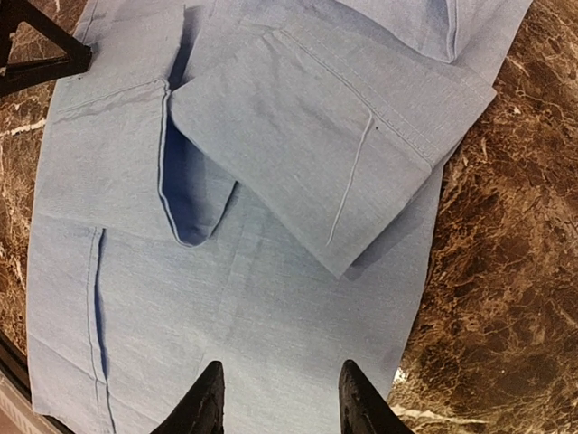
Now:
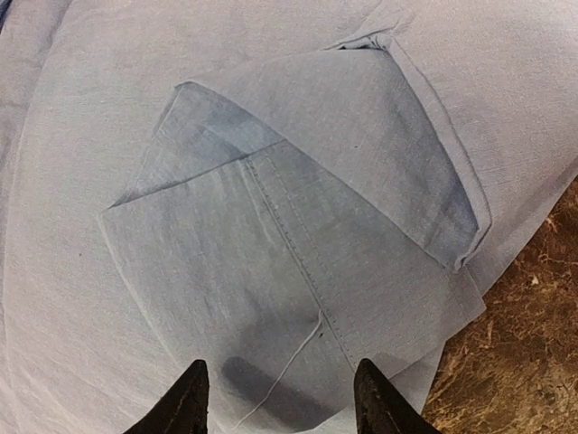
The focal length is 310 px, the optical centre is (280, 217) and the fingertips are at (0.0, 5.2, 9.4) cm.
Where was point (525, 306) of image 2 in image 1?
[512, 130]
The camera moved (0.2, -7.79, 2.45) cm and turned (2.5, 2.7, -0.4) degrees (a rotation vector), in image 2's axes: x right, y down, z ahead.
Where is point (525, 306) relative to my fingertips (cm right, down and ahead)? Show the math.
Match in image 1: (512, 130)
Lens distortion: too large to triangulate
Estimated depth ≈ 10.5 cm
Right of the camera ≈ 11.0 cm
Down from the camera ≈ 4.0 cm
From the fingertips = (right, down, depth) − fingertips = (11.0, 4.0, 10.5) − (0.0, 5.2, 9.4) = (11.0, -1.2, 1.1) cm
Is that point where the fingertips would close? no
